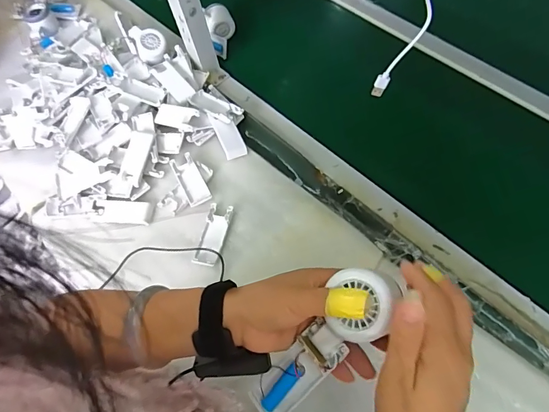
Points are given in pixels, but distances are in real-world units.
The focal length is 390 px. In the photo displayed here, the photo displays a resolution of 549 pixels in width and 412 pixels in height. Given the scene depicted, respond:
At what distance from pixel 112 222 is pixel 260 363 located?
0.409 metres

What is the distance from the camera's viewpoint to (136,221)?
0.655 meters

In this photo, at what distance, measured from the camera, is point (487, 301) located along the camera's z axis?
0.557m

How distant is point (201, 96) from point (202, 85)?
3.9cm

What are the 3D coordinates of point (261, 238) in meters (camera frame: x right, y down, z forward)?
(-0.020, 0.052, 0.637)

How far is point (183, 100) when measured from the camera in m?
0.722

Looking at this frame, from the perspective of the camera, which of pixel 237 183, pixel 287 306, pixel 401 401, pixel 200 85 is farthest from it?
pixel 200 85

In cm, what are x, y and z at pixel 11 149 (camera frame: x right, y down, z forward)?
(-50.5, -10.8, 76.0)

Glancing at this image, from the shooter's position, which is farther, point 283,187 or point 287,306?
point 283,187

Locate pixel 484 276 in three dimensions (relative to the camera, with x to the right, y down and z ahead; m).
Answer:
(0.304, 0.102, 0.573)

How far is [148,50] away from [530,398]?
0.823 meters

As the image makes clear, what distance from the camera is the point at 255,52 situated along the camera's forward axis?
2.893 ft

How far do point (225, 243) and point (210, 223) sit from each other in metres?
0.043

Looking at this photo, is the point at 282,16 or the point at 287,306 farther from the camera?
the point at 282,16

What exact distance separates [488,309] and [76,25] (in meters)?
0.986

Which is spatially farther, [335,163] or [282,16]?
[282,16]

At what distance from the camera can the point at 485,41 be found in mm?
829

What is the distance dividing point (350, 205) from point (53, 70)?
2.073 ft

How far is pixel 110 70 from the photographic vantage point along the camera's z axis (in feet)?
2.500

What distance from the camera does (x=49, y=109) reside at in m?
0.735

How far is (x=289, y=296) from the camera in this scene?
0.318m

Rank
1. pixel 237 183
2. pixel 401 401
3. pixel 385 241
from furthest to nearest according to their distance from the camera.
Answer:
1. pixel 237 183
2. pixel 385 241
3. pixel 401 401

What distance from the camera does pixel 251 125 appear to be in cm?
73.0
